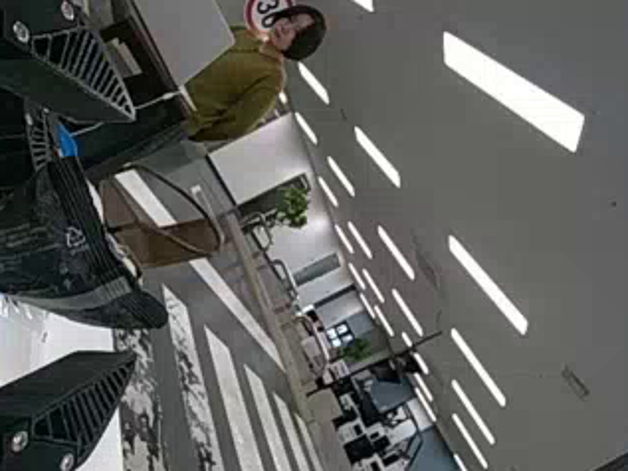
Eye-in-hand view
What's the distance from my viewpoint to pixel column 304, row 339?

839.2 cm

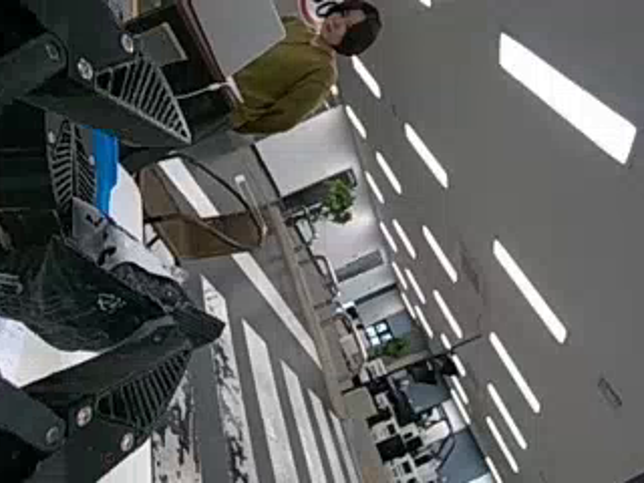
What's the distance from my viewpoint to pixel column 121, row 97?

16.8 cm

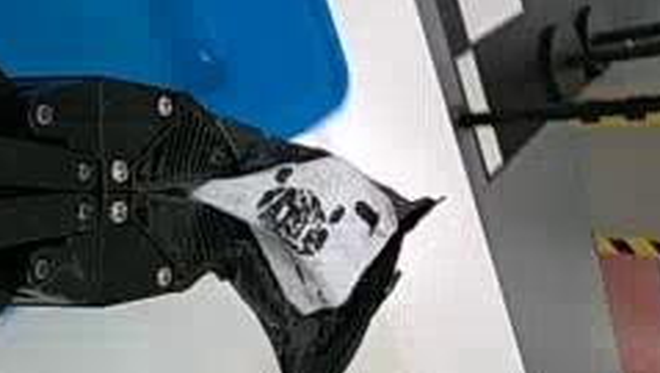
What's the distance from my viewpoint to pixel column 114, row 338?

34.2 cm

